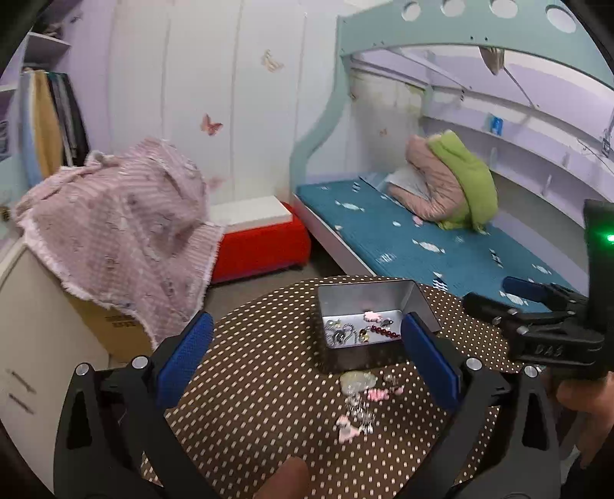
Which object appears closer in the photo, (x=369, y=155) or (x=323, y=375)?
(x=323, y=375)

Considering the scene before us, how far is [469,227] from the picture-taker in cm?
123.7

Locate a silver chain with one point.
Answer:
(361, 417)

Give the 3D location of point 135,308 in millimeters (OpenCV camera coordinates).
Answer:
(-603, 216, 645)

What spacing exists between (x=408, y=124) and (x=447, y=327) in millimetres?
1841

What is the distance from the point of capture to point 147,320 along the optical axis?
64.5 centimetres

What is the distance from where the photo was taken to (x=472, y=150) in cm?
129.2

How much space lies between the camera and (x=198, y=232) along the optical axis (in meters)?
1.095

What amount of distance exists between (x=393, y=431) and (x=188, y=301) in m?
0.845

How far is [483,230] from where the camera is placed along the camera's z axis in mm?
1233

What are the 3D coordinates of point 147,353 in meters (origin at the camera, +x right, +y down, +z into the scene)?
(-0.719, 0.477, 0.799)

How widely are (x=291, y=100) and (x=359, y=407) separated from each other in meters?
1.471

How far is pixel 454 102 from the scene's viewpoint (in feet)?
4.348

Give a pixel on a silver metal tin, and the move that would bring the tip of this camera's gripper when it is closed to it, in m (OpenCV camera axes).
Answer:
[416, 303], offset (0.152, 0.044, 0.166)

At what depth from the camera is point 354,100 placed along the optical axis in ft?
4.462

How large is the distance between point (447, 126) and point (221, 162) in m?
1.664

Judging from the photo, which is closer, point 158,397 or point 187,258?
point 158,397

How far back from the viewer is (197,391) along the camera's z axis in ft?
0.722

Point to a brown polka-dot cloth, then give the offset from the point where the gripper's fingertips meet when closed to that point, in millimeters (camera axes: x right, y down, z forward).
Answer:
(269, 384), offset (-45, 127, 112)

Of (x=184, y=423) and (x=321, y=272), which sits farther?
(x=321, y=272)
